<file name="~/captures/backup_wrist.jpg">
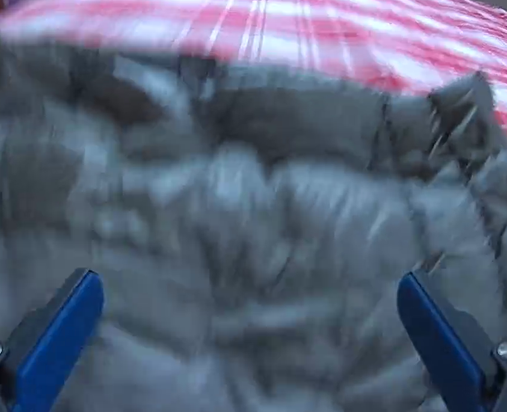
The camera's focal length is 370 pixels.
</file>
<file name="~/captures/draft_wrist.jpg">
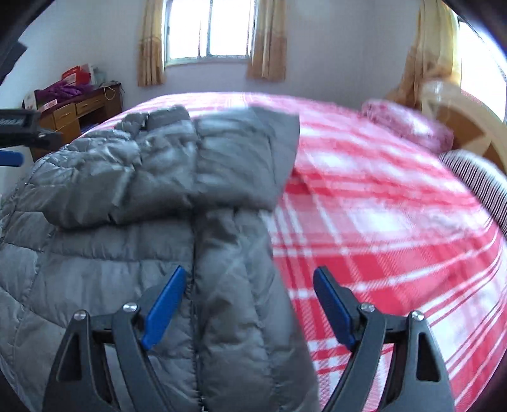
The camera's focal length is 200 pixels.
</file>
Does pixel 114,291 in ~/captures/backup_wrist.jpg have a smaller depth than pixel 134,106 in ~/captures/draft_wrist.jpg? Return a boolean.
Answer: true
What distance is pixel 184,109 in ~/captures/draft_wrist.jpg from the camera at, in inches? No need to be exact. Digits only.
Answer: 16
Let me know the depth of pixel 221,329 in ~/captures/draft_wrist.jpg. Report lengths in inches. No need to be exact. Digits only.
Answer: 3
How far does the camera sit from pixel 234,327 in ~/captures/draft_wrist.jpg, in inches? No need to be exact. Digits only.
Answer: 3
